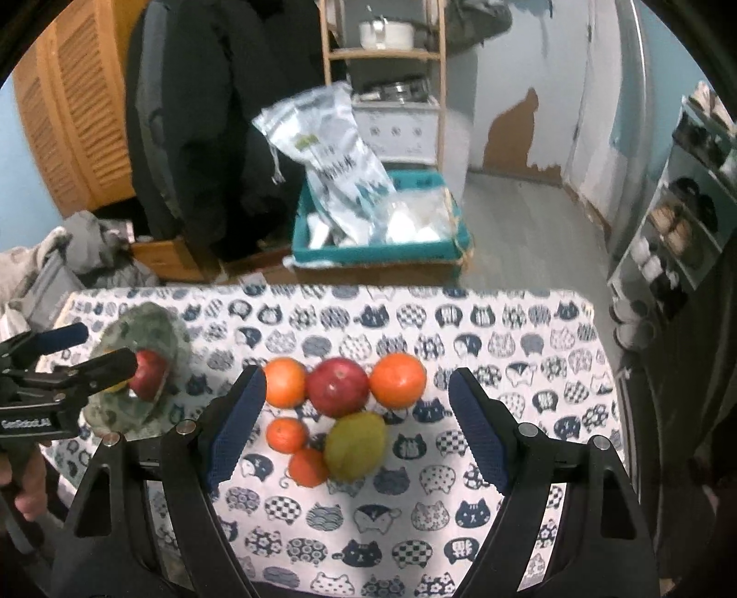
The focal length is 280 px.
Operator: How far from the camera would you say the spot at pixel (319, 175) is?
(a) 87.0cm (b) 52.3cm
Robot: b
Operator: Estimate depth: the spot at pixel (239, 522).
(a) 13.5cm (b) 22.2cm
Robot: b
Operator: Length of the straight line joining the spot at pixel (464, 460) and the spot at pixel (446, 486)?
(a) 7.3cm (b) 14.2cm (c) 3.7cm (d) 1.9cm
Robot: c
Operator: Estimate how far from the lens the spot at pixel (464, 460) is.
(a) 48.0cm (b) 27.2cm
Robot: b
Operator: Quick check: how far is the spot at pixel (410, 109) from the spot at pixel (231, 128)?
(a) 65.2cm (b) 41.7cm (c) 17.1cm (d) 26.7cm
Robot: b
